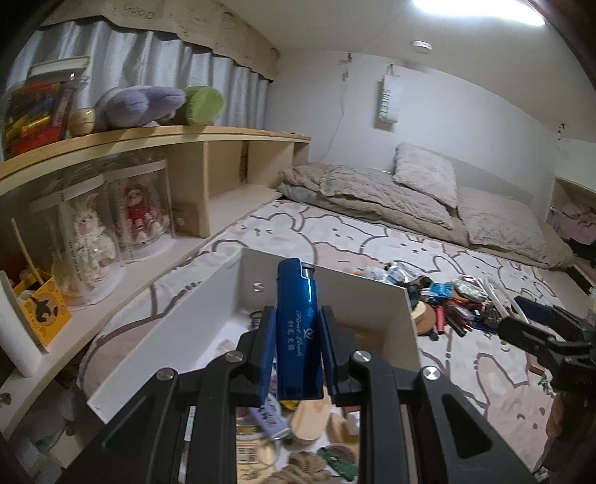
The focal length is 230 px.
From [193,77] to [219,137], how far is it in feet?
1.62

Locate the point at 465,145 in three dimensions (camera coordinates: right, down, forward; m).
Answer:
(1.060, -0.688, 1.011)

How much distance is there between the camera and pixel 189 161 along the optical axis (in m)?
0.47

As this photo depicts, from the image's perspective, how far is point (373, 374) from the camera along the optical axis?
65 millimetres

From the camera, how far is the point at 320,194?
990mm

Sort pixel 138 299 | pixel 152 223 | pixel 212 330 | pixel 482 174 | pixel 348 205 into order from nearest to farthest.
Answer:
pixel 212 330 → pixel 138 299 → pixel 152 223 → pixel 348 205 → pixel 482 174

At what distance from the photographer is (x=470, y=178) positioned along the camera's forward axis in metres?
1.09

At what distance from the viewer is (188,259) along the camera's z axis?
1.591ft

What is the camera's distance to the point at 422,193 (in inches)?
39.78

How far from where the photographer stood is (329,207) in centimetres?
100.3

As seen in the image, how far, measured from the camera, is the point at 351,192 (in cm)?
95.4

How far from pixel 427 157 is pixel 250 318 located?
1221 millimetres

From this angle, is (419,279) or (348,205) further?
(348,205)

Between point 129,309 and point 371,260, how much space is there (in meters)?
0.64

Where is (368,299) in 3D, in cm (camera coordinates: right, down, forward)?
(11.1, 6.7, 33.0)

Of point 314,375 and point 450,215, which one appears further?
point 450,215

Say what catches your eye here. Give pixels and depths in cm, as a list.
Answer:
- rug (335,238): 75.3 cm
- bedding (391,194): 96.1 cm
- open white rectangular container (209,298): 27.8 cm
- long wooden wall shelf (157,136): 30.7 cm

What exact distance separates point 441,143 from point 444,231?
0.63 m
